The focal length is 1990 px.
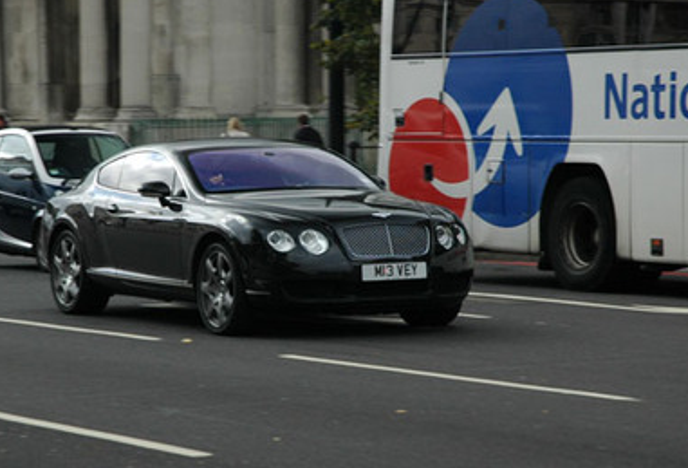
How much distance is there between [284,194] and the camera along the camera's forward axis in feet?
49.2

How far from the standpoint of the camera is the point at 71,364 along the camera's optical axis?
12.9m

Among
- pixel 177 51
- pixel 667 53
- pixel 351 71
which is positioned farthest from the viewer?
pixel 177 51

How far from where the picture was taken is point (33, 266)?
24.3m

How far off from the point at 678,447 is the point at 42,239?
9.36m

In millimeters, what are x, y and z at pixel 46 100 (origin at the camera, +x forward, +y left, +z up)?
(58933, 8840, 3966)

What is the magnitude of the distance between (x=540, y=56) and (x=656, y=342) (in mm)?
5966

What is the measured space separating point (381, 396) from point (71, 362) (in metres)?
2.80

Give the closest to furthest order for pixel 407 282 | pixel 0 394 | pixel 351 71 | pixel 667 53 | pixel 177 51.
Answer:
pixel 0 394 → pixel 407 282 → pixel 667 53 → pixel 351 71 → pixel 177 51

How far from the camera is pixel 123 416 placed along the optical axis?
10295 mm

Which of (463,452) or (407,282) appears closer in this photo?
(463,452)

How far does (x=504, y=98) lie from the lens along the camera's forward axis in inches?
782

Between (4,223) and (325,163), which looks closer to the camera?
(325,163)

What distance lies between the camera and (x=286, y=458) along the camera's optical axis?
8.88 meters

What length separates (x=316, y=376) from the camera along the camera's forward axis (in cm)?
1203

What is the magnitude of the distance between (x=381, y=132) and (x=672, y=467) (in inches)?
515

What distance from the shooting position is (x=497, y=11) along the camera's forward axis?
788 inches

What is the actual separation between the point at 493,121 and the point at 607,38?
5.64 ft

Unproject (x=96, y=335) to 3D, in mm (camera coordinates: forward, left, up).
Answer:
(14868, 1850, -757)

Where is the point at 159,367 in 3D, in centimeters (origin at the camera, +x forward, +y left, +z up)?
(1259, 117, -85)

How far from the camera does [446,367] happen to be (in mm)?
12457

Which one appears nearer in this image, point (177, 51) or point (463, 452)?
point (463, 452)

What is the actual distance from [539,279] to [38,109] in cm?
3904
